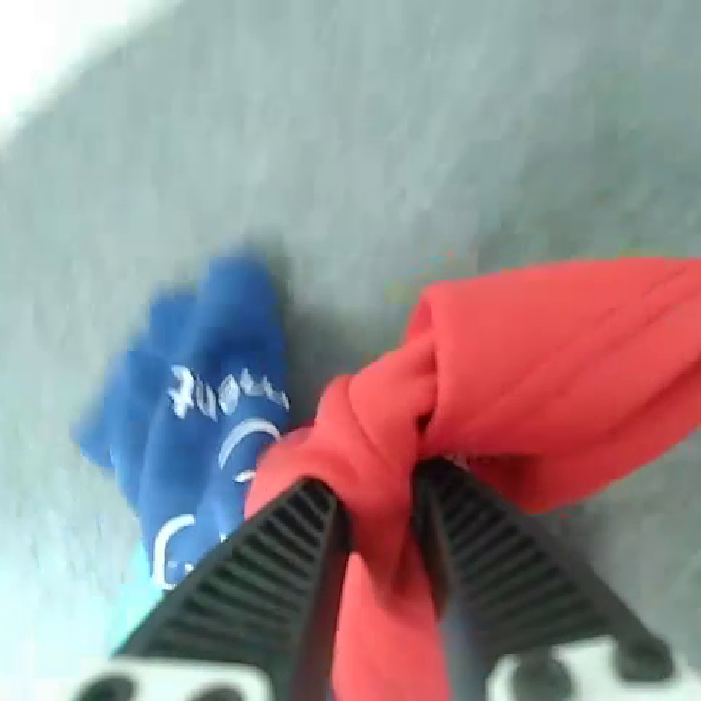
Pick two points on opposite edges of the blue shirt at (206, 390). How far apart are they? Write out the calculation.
Real size ~ 13.4 cm
Endpoints: (136, 514), (273, 274)
Apparent size = sqrt((273 - 136)**2 + (514 - 274)**2) = 276 px
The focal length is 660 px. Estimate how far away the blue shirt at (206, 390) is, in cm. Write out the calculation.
Distance = focal length * real size / apparent size = 660 * 13.4 / 276 = 32.0 cm
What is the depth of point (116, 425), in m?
0.327
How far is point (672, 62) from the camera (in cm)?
29.2
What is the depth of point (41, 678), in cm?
35.9
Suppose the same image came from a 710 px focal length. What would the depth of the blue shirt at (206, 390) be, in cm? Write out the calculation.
Distance = focal length * real size / apparent size = 710 * 13.4 / 276 = 34.5 cm
